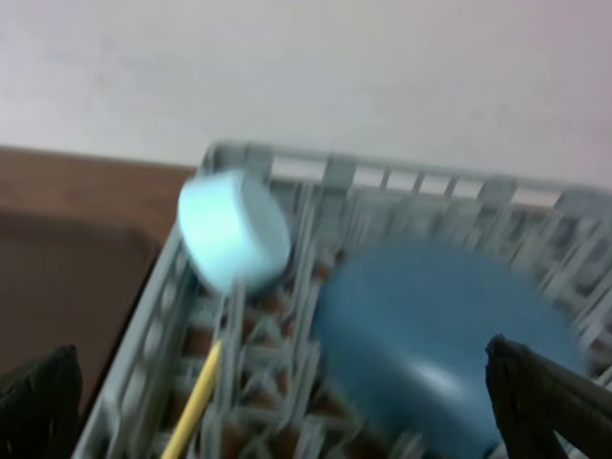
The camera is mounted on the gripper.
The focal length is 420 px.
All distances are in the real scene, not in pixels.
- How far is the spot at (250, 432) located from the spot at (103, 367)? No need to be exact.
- ~5 inches
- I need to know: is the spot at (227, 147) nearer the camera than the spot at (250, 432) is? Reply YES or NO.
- NO
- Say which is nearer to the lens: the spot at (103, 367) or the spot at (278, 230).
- Closer: the spot at (103, 367)
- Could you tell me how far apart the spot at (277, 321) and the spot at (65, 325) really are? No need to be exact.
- I'd say 7 inches.
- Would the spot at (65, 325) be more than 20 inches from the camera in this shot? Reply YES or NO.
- NO
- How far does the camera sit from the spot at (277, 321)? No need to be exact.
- 15 inches.
